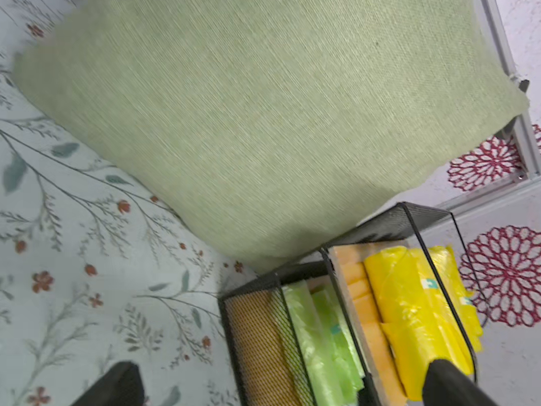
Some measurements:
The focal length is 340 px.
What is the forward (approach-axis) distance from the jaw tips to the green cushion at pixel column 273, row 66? 214 millimetres.
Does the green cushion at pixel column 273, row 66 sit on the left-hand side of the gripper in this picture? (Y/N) Y.
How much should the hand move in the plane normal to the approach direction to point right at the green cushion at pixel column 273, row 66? Left: 15 millimetres and up: 46 millimetres.
